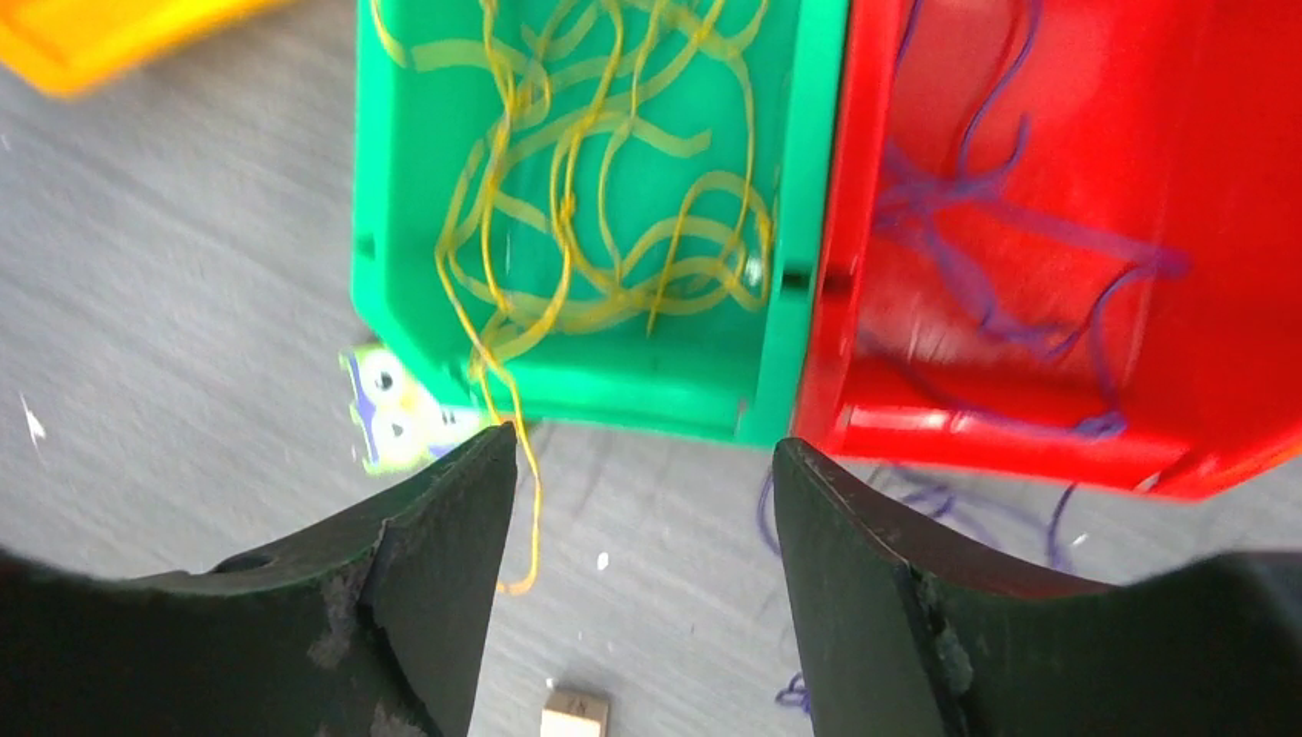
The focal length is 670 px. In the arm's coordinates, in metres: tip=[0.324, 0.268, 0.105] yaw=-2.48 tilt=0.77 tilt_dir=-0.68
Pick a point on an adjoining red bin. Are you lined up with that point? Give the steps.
Adjoining red bin: at (1155, 88)
Where the gripper would land, going straight down: (682, 401)
Gap right in the image ~ 0.138 m
Gap up in the image ~ 0.096 m
Image right, in the arm's axes = (cos(yaw), sin(yaw)) = (cos(-2.48), sin(-2.48)) = (-0.789, -0.614)
Image up, in the arm's axes = (-sin(yaw), cos(yaw)) = (0.614, -0.789)
Move = gap right * image right + gap up * image up = 0.138 * (-0.789, -0.614) + 0.096 * (0.614, -0.789) = (-0.050, -0.160) m
Target = tip + move = (0.324, 0.268) + (-0.050, -0.160) = (0.274, 0.108) m
Length of the move = sqrt((-0.050)**2 + (-0.160)**2) = 0.168 m
Lined up (within 0.02 m)? 0.168 >= 0.02, so no
